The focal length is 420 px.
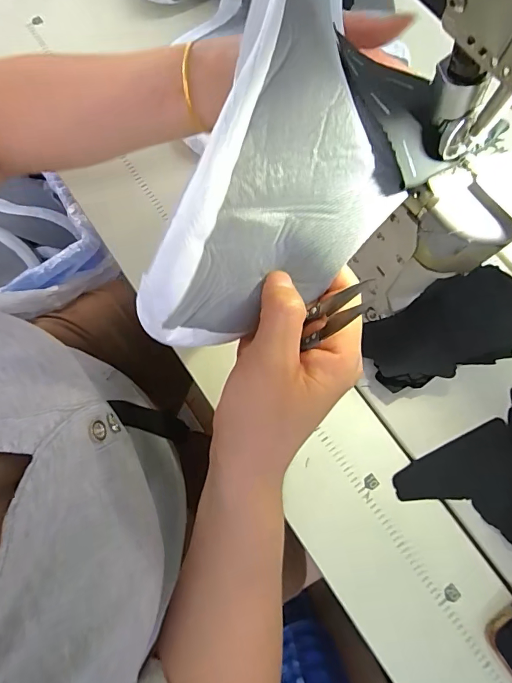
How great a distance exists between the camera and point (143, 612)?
231mm

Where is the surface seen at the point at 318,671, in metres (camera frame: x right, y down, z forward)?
(0.090, 0.458, 0.642)

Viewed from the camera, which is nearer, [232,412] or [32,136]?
[232,412]

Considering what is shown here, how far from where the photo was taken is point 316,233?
0.697 ft

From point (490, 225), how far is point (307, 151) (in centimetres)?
10.2

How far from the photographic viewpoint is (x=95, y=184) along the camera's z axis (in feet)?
1.302

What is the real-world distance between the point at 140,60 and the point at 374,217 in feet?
0.689

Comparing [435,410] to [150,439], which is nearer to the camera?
[435,410]

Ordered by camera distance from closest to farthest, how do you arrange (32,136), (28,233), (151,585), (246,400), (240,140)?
1. (240,140)
2. (246,400)
3. (151,585)
4. (32,136)
5. (28,233)

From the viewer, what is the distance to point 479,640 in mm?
344

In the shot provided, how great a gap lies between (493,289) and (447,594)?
247 millimetres

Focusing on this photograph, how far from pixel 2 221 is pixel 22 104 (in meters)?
0.458

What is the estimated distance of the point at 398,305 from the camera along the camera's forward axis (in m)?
0.360

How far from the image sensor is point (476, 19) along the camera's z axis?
0.413 ft

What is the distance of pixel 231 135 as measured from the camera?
179 millimetres

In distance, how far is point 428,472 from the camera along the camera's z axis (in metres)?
0.366

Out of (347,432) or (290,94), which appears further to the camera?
(347,432)

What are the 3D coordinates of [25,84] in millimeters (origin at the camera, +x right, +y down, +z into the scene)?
(-165, -186, 279)

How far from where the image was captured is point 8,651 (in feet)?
0.565

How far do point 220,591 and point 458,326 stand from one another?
26.4 cm

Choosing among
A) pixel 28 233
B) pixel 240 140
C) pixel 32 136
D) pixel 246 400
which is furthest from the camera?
pixel 28 233

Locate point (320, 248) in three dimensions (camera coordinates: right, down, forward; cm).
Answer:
(3.4, -5.1, 21.3)

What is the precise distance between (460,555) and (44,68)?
0.492 m
